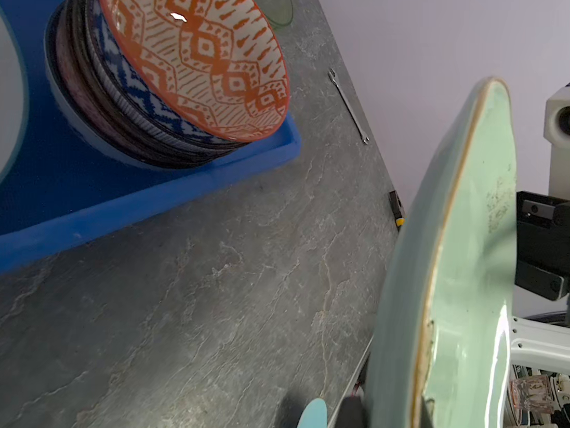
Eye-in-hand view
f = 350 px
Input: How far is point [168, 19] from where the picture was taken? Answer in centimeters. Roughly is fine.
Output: 26 cm.
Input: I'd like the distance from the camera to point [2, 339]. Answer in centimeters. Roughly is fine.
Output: Looks like 24 cm.
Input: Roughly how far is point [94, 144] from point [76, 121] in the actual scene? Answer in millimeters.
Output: It's about 15 mm.
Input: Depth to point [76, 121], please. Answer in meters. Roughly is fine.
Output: Its depth is about 0.24 m.
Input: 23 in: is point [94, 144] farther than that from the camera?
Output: Nope
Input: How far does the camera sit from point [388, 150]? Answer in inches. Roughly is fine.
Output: I'd say 27 in.
